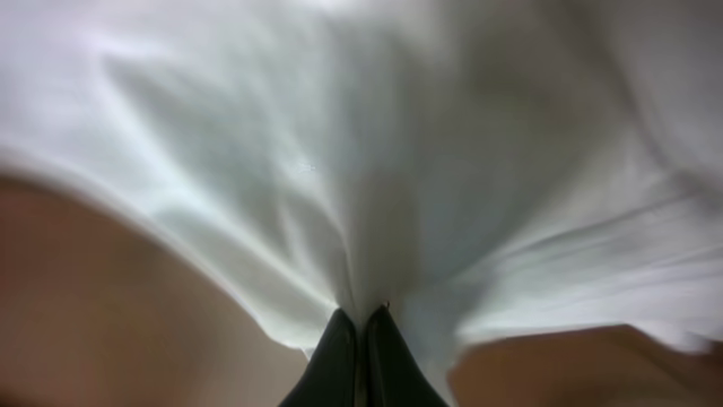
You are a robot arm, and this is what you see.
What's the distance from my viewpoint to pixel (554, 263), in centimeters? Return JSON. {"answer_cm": 17.5}
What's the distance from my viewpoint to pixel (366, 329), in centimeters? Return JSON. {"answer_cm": 8.0}
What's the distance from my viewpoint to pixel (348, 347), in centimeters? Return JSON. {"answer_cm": 7.1}
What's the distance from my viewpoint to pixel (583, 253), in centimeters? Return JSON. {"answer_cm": 17.1}
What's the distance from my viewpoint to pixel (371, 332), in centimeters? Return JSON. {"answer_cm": 7.8}
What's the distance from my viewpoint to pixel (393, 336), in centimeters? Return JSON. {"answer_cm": 7.6}
